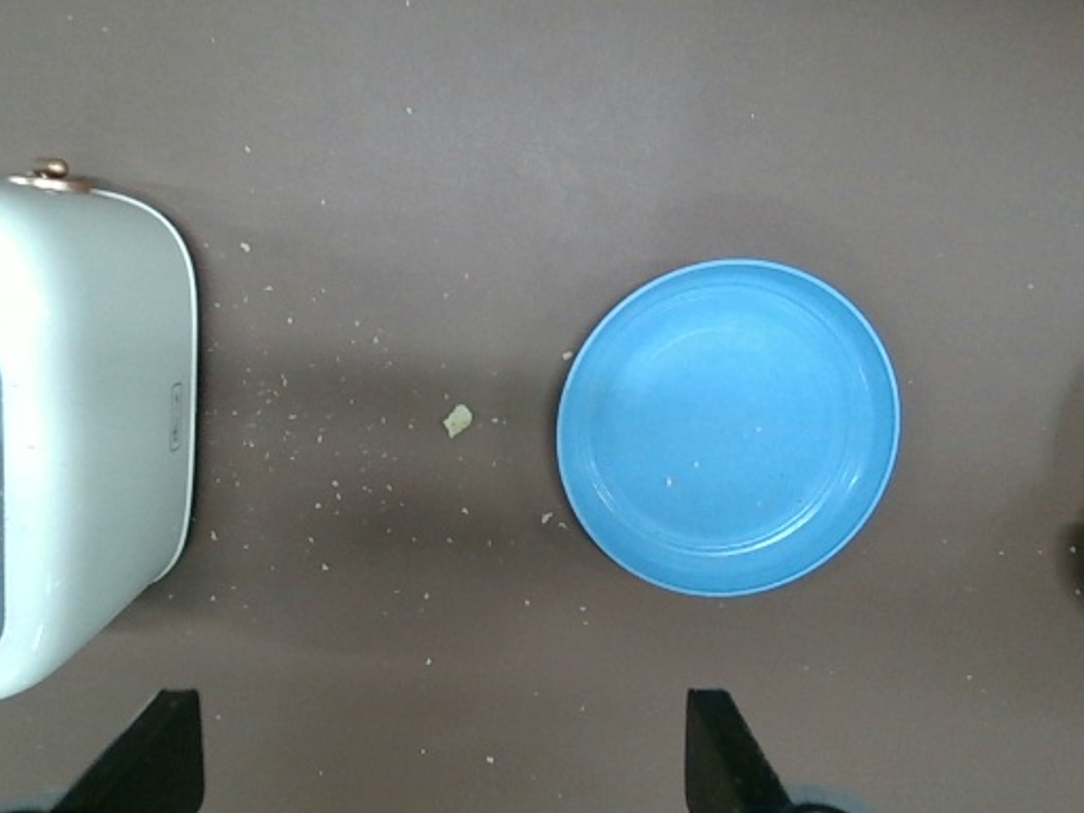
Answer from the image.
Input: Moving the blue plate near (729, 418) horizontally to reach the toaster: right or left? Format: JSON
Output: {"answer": "left"}
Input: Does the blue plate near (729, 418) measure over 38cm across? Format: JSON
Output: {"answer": false}
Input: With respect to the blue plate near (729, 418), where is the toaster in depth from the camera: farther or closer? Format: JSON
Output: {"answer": "closer"}
